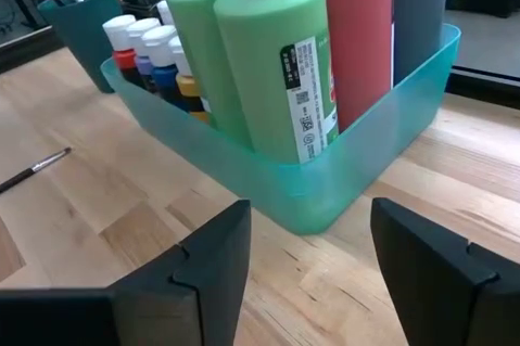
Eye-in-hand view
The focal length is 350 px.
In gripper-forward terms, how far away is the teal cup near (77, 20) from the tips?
28.8 cm

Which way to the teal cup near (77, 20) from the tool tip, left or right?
left

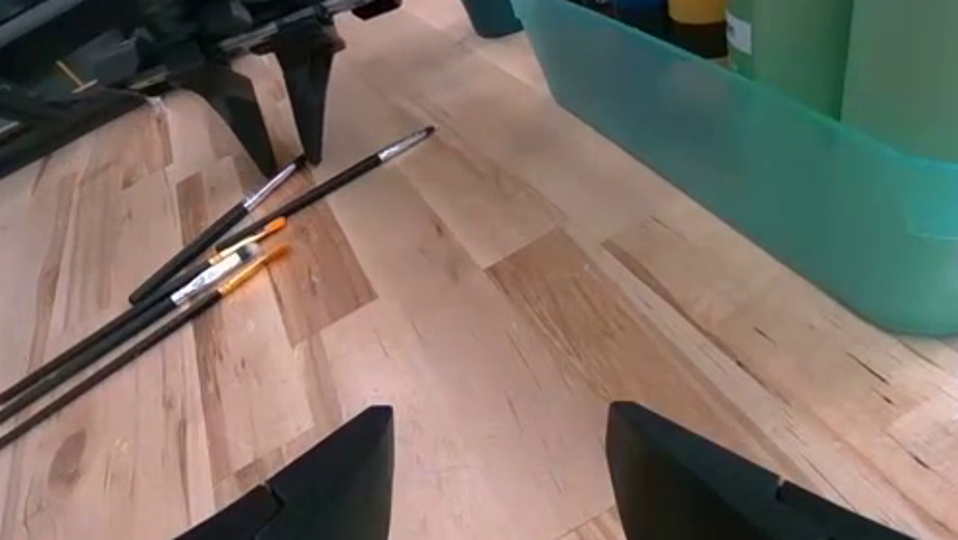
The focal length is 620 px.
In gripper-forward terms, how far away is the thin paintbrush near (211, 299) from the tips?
20.4 cm

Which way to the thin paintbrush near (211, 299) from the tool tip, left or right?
left

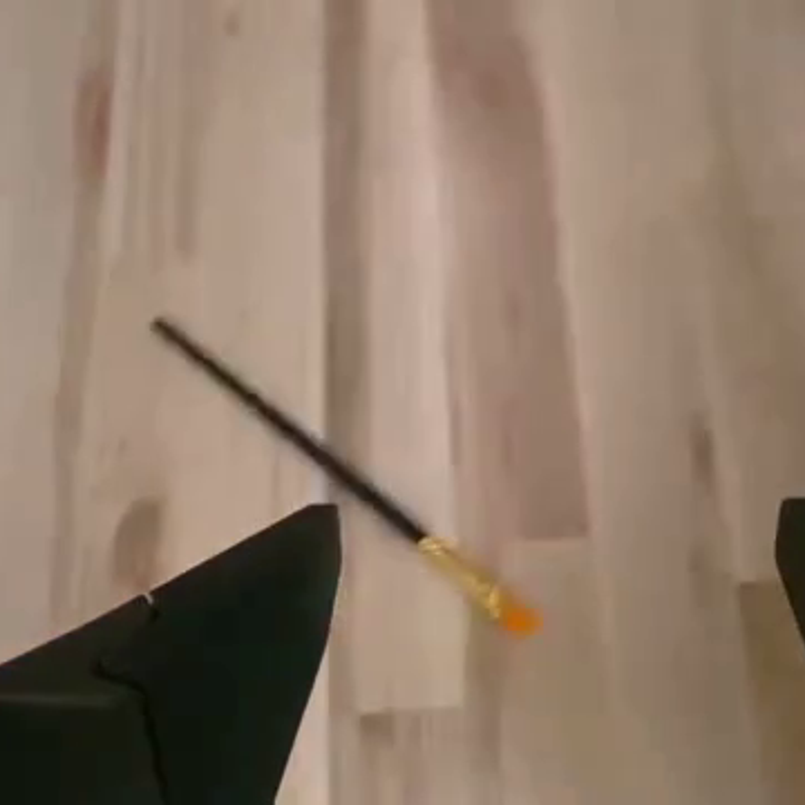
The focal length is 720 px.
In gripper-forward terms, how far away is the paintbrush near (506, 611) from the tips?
9.8 cm

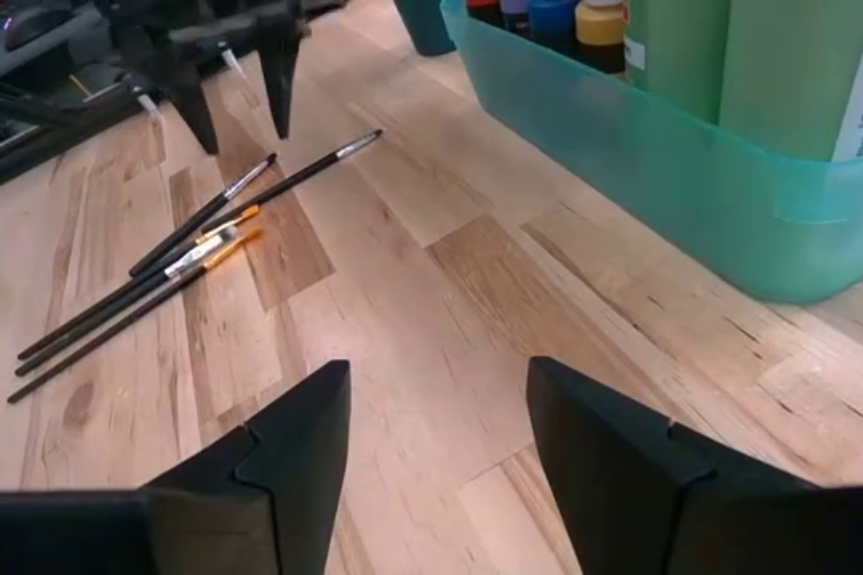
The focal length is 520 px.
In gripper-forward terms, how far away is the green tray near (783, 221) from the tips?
5.2 cm

